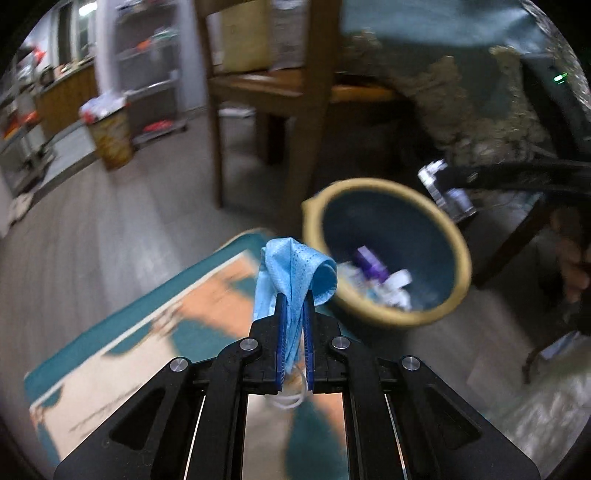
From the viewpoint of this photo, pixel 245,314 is 24.4cm away.
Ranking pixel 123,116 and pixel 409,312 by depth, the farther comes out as pixel 123,116.
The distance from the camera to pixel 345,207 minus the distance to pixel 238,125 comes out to -73.7cm.
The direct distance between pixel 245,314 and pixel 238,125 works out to 118.5cm.
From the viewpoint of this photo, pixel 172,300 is 24.3cm away.
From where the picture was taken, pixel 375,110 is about 35.1cm away.
